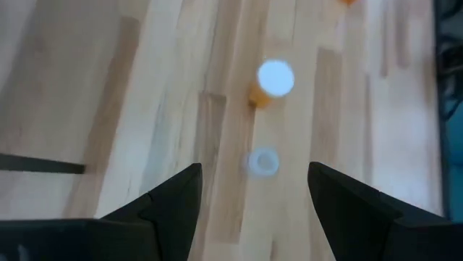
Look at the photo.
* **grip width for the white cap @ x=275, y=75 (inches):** 1.8
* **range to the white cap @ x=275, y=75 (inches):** 11.0
